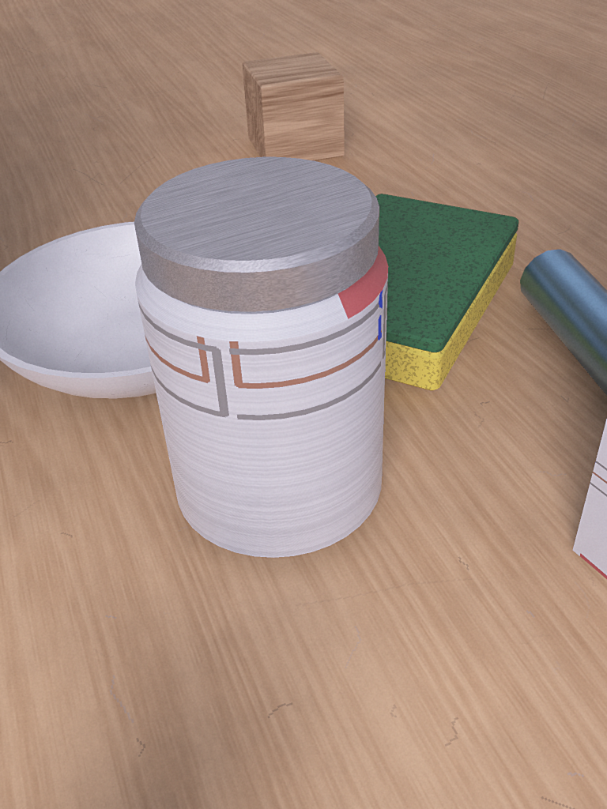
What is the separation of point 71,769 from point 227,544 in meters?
0.08

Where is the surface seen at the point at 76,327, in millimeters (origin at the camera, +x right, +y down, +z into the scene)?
(-101, -34, 361)

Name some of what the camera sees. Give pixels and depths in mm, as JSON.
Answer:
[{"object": "cube", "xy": [295, 107], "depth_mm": 477}]

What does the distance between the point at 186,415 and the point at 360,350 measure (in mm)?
52

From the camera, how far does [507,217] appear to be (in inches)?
14.98

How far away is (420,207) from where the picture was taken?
392 millimetres

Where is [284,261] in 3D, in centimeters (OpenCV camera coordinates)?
(-0.5, -3.4, 19.3)

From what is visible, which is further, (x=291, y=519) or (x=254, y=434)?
(x=291, y=519)

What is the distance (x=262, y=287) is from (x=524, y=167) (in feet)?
1.11

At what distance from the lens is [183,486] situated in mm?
253

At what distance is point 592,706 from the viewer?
0.22 m

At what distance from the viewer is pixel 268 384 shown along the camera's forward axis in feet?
0.69

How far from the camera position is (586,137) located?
514 millimetres

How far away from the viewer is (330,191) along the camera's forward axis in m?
0.22

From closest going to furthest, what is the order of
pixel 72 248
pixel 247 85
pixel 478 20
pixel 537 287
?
pixel 537 287 < pixel 72 248 < pixel 247 85 < pixel 478 20

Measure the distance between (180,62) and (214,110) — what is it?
0.398ft

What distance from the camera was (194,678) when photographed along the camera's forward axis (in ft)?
0.75

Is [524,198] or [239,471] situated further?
[524,198]
